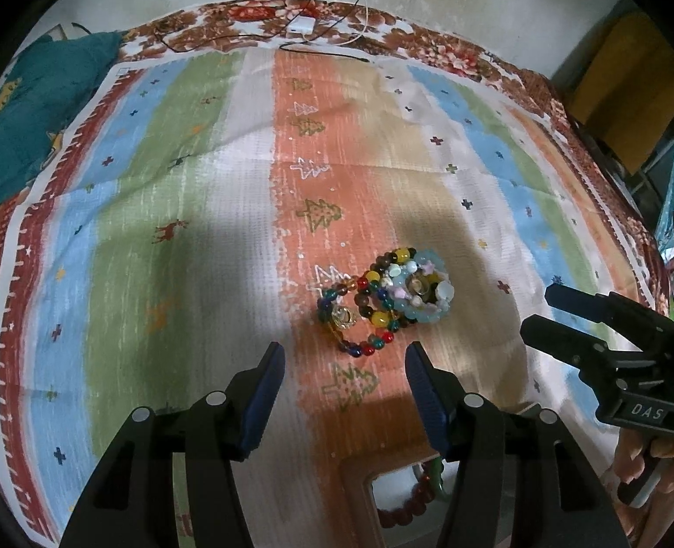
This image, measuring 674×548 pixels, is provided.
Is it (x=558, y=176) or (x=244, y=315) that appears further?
(x=558, y=176)

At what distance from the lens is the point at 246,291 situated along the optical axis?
0.201 meters

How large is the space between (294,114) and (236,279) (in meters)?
0.249

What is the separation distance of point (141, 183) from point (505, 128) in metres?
0.701

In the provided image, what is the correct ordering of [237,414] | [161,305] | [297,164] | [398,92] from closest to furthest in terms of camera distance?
[237,414] < [161,305] < [297,164] < [398,92]

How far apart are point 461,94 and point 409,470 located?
28.36 inches

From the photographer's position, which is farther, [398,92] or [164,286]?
[398,92]

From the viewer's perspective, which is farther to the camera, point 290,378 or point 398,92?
point 398,92

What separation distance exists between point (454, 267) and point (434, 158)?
171 millimetres

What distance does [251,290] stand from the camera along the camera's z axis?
0.663ft

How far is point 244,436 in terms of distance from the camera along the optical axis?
0.065 m

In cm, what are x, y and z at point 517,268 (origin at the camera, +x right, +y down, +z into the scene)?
(21.9, -0.8, 27.3)

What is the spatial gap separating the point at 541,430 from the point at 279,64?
556mm

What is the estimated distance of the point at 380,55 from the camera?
49.8 cm

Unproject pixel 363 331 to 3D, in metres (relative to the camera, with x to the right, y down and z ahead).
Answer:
(0.020, 0.045, 0.206)

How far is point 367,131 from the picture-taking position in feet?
1.053

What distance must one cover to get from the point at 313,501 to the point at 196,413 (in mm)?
140

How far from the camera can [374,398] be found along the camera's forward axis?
18.5 centimetres

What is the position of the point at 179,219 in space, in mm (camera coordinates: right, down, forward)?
(-147, -52, 217)

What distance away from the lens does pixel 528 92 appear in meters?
0.660

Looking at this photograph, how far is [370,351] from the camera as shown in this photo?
198mm

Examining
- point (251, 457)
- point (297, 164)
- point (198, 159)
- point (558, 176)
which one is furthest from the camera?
point (558, 176)

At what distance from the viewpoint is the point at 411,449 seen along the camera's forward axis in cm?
16.1
